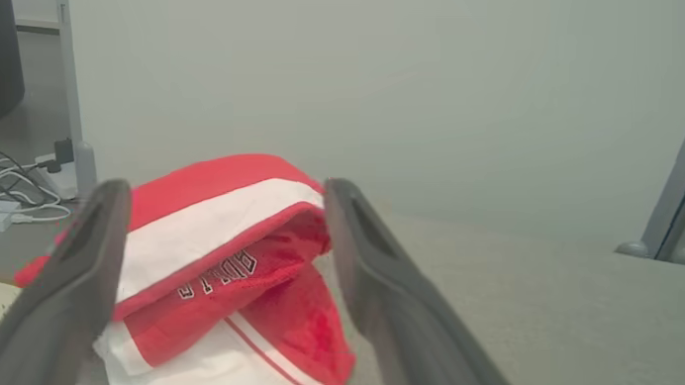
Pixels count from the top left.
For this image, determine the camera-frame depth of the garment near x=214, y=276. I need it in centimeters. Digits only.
29.4
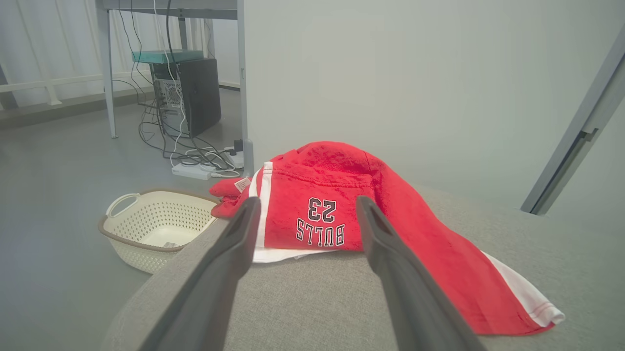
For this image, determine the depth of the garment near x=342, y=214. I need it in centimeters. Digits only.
29.9
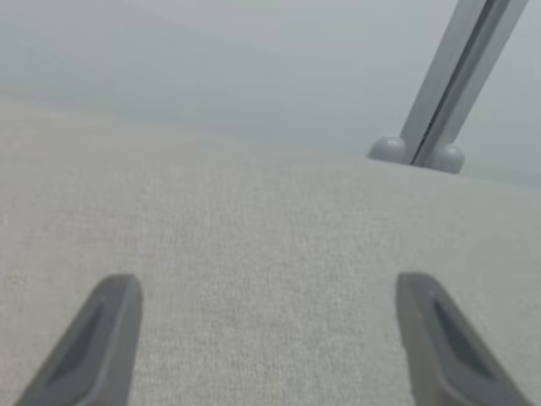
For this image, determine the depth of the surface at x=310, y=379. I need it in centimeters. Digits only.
25.8
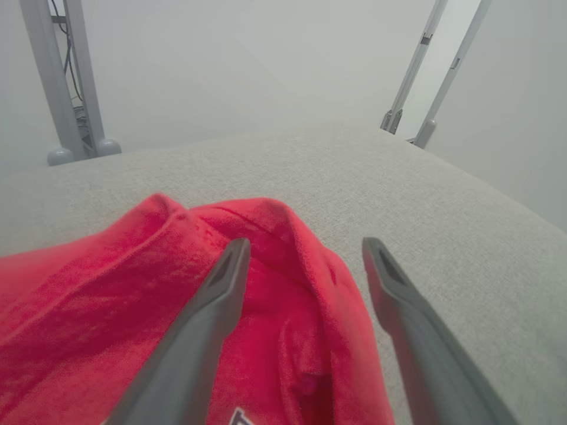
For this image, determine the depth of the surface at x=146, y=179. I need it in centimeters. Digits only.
27.1
